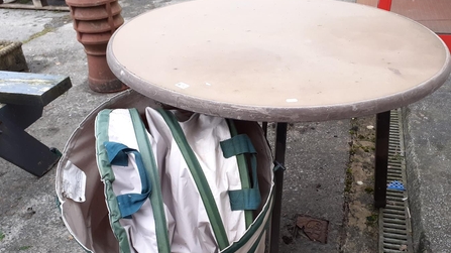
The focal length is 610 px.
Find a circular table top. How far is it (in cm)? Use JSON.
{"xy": [279, 58], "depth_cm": 176.5}
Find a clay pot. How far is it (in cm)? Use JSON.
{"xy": [96, 30], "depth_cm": 295.0}
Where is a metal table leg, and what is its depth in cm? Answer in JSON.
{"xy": [276, 211], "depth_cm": 181.3}
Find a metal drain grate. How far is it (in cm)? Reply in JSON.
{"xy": [397, 227], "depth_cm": 222.6}
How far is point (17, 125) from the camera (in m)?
2.407
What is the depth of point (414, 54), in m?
1.764
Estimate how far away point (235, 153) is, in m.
1.727
